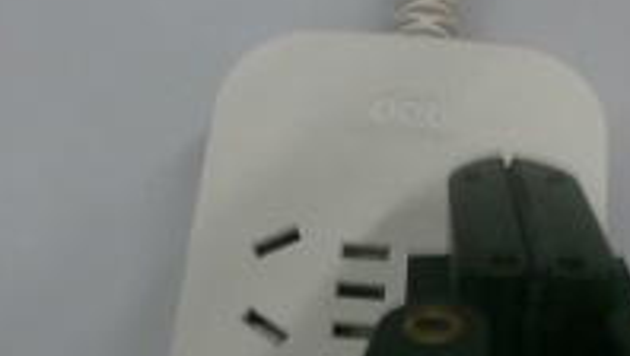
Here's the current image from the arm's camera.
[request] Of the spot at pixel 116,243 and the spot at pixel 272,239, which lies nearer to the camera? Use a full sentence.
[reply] Looking at the spot at pixel 116,243 and the spot at pixel 272,239, what sits nearer the lens is the spot at pixel 272,239.
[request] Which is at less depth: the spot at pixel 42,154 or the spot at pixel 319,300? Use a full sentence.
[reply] The spot at pixel 42,154 and the spot at pixel 319,300 differ in depth, and the closer of them is the spot at pixel 319,300.
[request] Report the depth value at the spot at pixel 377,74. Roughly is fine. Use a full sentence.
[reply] In this image, the depth of the spot at pixel 377,74 is roughly 123 millimetres.
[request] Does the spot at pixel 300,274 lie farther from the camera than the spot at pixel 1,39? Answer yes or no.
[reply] No.
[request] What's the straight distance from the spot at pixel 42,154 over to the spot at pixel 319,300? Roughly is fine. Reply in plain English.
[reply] Straight-line distance, the spot at pixel 42,154 to the spot at pixel 319,300: 81 millimetres.
